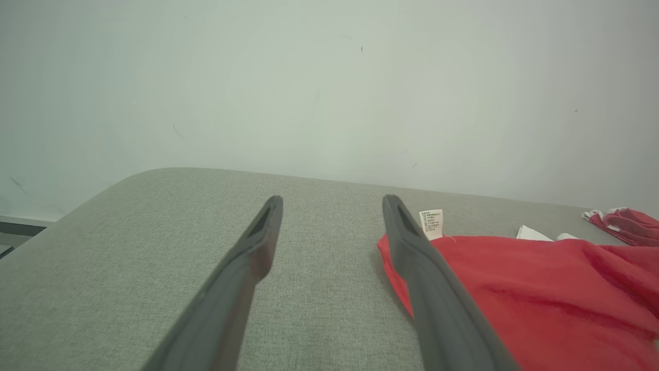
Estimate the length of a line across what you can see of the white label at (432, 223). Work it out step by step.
Real size: about 3.2 cm
Edges: (430, 210), (435, 238)
Size in the image = sqrt((435 - 430)^2 + (238 - 210)^2) = 28 px
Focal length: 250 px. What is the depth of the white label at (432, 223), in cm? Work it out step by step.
Depth = focal length * real size / size in the image = 250 * 3.2 / 28 = 28.6 cm
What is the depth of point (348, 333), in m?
0.206
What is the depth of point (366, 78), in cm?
55.0
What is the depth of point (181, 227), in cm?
29.7
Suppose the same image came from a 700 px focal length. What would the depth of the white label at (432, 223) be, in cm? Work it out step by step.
Depth = focal length * real size / size in the image = 700 * 3.2 / 28 = 80.0 cm
